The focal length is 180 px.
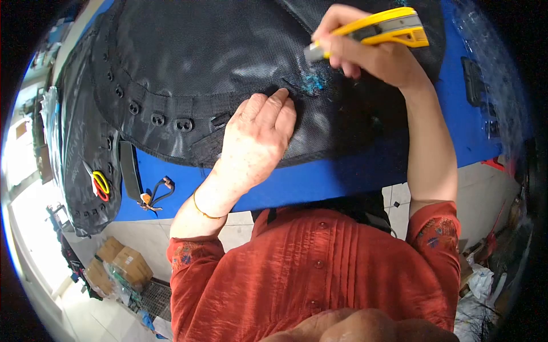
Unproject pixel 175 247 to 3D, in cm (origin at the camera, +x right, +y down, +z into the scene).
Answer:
(-18.7, 13.5, 28.1)

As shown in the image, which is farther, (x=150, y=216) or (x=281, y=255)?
(x=150, y=216)

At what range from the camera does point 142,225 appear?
5.858 ft

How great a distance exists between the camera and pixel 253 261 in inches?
8.80

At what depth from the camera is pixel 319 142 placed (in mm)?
252

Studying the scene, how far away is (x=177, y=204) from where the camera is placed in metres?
0.353

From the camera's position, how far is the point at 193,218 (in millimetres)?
271

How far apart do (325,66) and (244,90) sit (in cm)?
12.3

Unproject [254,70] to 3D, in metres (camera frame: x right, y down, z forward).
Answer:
(-0.026, -0.159, 0.222)

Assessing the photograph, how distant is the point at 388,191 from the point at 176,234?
1.166 meters

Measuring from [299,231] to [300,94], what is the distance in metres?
0.200

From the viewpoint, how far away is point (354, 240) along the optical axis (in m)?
0.207

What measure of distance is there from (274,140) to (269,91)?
0.097 m

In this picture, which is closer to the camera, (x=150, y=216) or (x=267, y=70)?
(x=267, y=70)

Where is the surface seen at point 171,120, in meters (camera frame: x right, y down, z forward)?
(-0.181, -0.106, 0.267)

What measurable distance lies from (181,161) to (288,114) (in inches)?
8.68

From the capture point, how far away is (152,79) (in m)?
0.244

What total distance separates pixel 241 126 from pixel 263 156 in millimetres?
43

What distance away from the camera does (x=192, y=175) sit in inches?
12.25

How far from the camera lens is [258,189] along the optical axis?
11.59 inches
